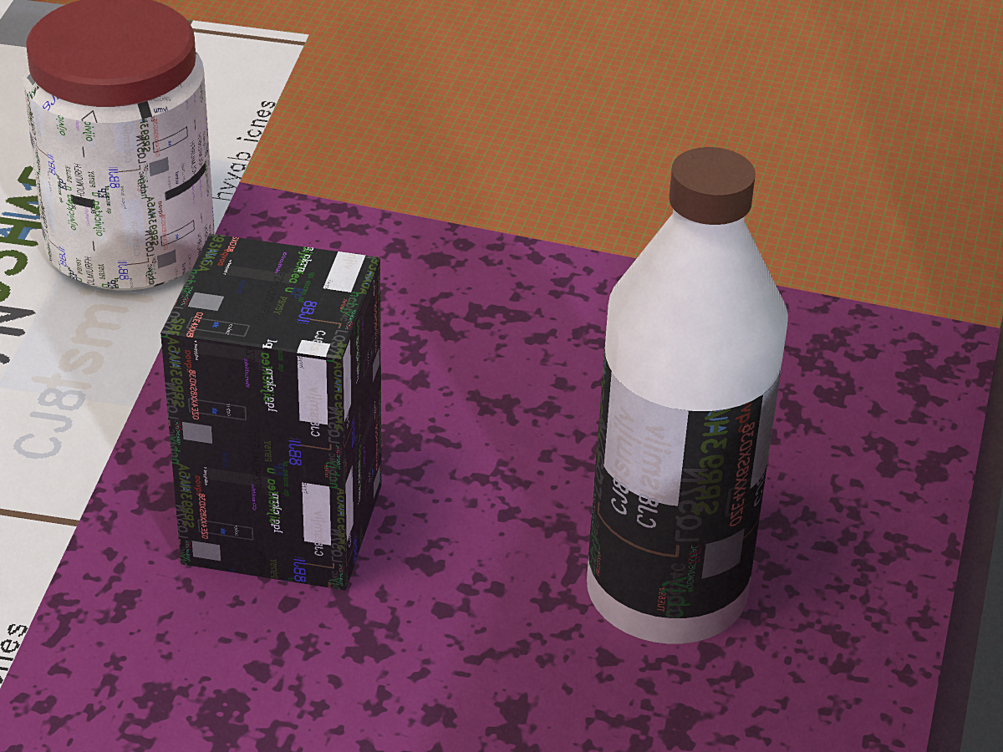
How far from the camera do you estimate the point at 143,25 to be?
1030 millimetres

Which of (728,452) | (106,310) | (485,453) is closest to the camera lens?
(728,452)

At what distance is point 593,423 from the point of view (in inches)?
39.73

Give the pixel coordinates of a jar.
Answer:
(119,142)

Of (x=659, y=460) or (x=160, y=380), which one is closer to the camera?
(x=659, y=460)

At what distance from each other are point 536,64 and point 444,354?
1.549 meters

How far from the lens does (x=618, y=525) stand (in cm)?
87.8

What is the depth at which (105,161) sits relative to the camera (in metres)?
1.017

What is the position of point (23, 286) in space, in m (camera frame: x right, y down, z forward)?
(-0.230, -0.043, 1.073)

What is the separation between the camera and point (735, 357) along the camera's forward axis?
813 mm

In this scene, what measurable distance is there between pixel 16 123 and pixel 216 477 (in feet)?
1.191

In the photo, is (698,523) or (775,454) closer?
(698,523)

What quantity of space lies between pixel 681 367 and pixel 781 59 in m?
1.819

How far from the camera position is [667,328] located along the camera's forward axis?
0.812 m

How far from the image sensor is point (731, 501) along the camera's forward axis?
0.862m

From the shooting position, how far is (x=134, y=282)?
1.063 meters

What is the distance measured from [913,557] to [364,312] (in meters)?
0.262

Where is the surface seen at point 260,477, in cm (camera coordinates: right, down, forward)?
(-9.7, 4.1, 89.0)
